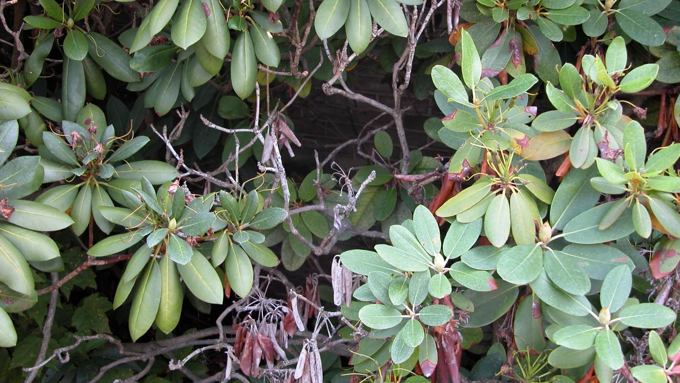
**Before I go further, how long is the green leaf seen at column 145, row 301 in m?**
around 0.108 meters

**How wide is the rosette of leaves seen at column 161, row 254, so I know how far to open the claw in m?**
around 0.189 meters

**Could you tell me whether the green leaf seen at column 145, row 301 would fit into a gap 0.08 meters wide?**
yes

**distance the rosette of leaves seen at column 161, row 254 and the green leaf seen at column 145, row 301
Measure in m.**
around 0.068 meters

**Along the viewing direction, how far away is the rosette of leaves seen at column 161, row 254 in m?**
around 1.041 meters

